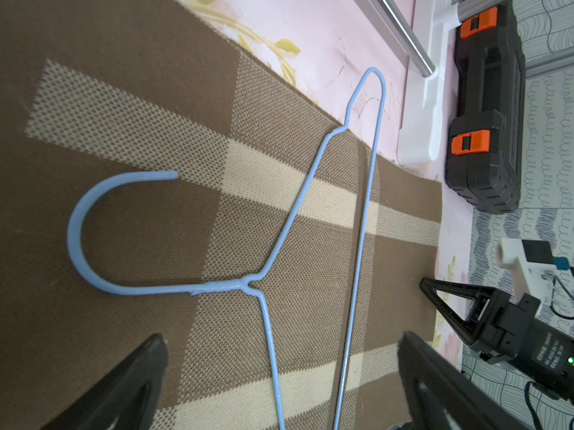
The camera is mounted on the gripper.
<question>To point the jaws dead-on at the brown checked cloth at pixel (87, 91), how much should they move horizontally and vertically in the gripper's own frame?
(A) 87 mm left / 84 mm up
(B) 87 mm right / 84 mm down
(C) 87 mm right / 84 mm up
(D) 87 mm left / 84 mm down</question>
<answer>(A)</answer>
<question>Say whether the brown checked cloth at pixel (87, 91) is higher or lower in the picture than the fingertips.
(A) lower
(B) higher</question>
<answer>(B)</answer>
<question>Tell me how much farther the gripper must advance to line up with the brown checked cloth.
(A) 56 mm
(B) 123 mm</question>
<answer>(A)</answer>
